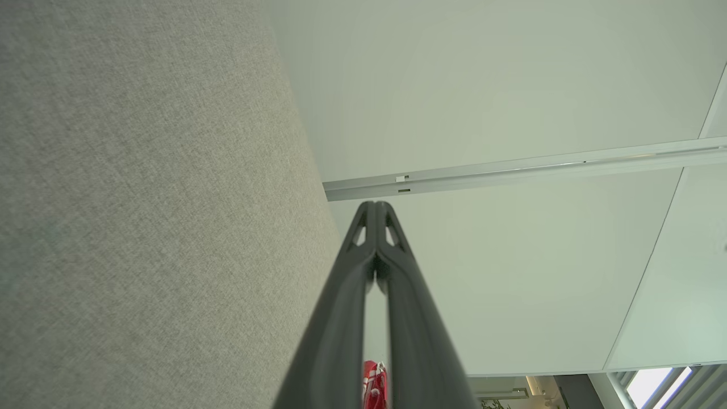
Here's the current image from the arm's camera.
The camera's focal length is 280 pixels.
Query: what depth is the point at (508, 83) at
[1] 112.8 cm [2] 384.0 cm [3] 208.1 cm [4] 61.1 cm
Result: [4] 61.1 cm
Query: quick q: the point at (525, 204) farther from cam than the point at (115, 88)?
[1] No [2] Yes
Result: [2] Yes
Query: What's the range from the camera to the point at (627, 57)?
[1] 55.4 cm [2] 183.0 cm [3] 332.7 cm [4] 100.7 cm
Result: [1] 55.4 cm
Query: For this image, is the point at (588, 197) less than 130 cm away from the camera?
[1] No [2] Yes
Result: [2] Yes
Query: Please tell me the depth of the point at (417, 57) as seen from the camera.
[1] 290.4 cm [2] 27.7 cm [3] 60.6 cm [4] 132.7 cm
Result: [3] 60.6 cm
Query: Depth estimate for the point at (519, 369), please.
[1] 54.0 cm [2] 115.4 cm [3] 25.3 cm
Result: [2] 115.4 cm
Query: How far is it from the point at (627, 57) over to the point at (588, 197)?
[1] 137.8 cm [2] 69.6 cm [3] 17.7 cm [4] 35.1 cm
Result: [4] 35.1 cm
